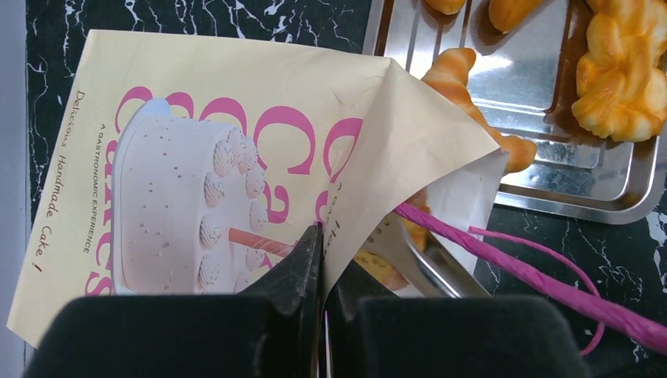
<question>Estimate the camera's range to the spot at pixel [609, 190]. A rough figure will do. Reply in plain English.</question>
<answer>From where the picture was taken, the spot at pixel [609, 190] is about 0.28 m away.</answer>
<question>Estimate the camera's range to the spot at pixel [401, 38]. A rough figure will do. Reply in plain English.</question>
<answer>From where the picture was taken, the spot at pixel [401, 38] is about 0.31 m away.</answer>
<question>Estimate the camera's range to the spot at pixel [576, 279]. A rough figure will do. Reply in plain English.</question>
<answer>From where the picture was taken, the spot at pixel [576, 279] is about 0.28 m away.</answer>
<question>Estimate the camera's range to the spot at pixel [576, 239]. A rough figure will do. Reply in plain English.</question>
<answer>From where the picture was taken, the spot at pixel [576, 239] is about 0.28 m away.</answer>
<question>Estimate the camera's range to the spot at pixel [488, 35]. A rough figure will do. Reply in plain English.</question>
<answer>From where the picture was taken, the spot at pixel [488, 35] is about 0.30 m away.</answer>
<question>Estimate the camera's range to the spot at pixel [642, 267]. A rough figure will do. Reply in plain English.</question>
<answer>From where the picture was taken, the spot at pixel [642, 267] is about 0.28 m away.</answer>
